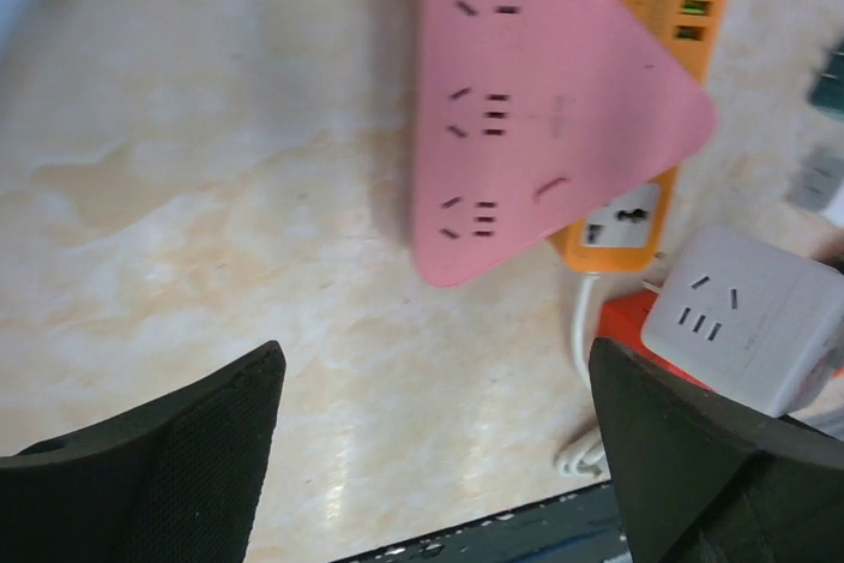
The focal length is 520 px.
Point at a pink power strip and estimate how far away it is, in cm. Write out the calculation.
Location: (564, 109)
Opposite edges: (416, 141), (706, 141)
Apparent size = 706 - 416 = 290 px
True size ≈ 11.6 cm
Distance = focal length × true size / apparent size = 520 × 11.6 / 290 = 20.8 cm
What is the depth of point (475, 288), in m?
0.280
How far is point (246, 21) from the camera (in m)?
0.178
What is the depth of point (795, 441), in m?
0.077
